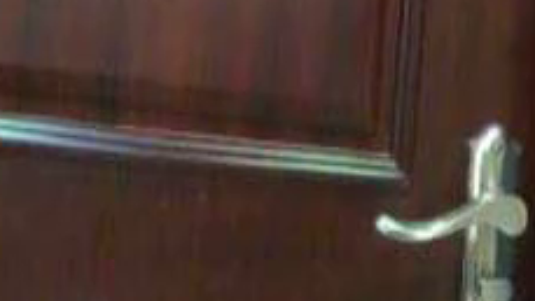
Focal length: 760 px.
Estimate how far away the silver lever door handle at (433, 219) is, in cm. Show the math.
True size ~ 11.0 cm
Endpoints: (376, 223), (526, 213)
Size in the image = sqrt((526 - 376)**2 + (223 - 213)**2) = 150 px
Depth = focal length * true size / size in the image = 760 * 11.0 / 150 = 55.7 cm
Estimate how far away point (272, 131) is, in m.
0.575
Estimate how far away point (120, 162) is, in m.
0.550
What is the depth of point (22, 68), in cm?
54.6
